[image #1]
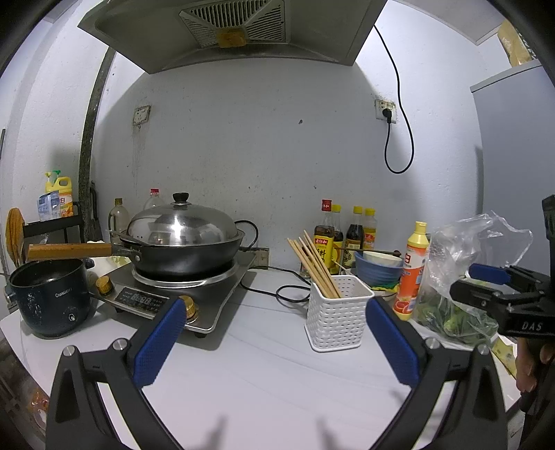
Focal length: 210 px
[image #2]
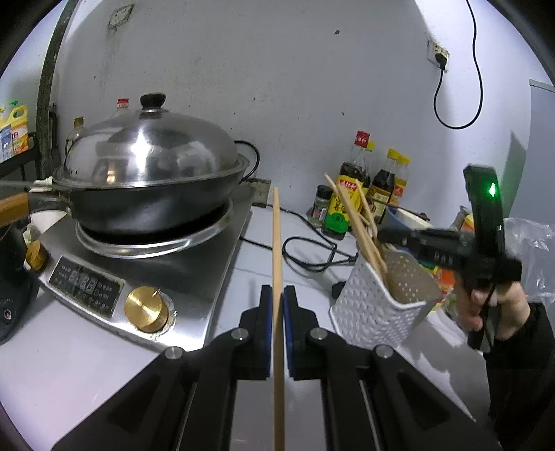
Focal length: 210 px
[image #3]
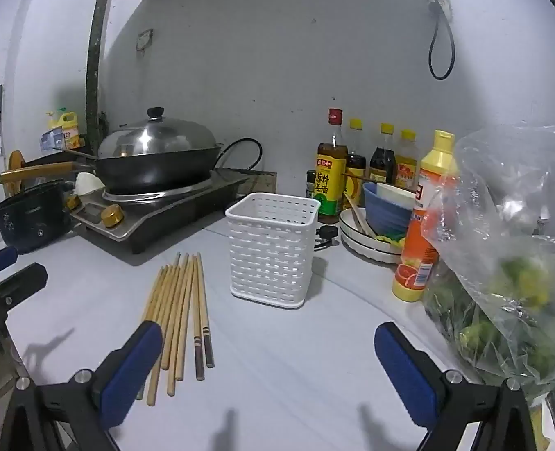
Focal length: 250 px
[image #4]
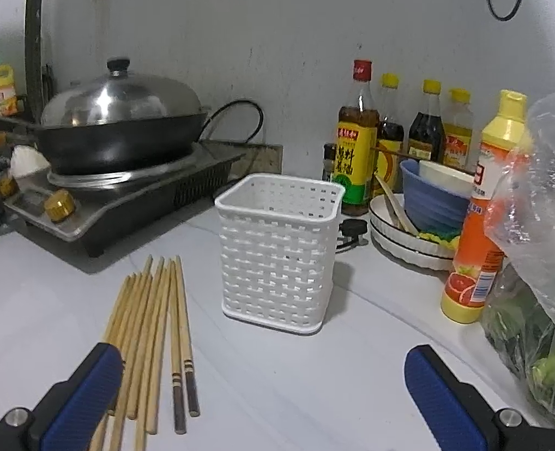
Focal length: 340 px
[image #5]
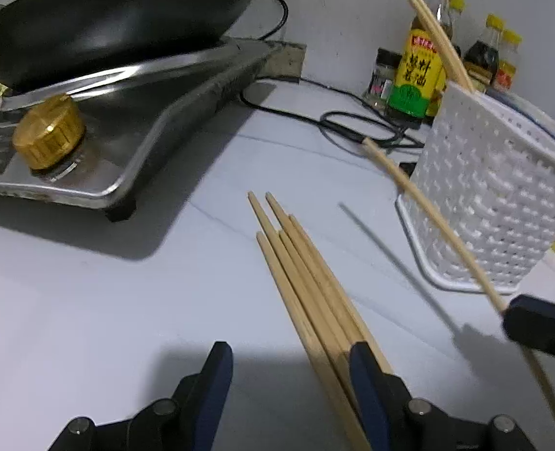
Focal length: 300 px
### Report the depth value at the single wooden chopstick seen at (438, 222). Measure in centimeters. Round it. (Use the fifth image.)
14 cm

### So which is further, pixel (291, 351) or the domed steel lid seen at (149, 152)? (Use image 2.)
The domed steel lid seen at (149, 152)

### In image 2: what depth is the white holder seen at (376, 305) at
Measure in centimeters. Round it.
20 cm

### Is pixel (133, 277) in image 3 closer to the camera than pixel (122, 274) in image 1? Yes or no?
Yes

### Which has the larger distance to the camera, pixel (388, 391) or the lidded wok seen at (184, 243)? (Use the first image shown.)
The lidded wok seen at (184, 243)

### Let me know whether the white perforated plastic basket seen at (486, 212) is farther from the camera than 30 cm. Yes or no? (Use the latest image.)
No

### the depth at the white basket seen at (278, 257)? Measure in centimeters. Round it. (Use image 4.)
27 cm

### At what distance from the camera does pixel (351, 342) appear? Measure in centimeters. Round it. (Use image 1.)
34 cm

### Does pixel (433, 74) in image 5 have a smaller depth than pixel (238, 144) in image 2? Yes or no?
Yes

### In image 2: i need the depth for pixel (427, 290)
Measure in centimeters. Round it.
20 cm

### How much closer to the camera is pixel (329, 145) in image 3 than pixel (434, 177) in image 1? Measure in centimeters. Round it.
15 cm

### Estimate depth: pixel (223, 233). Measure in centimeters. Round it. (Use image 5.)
19 cm

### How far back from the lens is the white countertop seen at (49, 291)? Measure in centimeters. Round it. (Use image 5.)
14 cm

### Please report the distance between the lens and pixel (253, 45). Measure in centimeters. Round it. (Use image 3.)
60 cm

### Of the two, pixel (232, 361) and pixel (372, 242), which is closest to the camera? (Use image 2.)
Pixel (232, 361)

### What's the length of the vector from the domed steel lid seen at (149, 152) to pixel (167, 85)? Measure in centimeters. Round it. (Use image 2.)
42 cm

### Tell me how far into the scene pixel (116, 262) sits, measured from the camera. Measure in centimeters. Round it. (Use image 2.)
20 cm

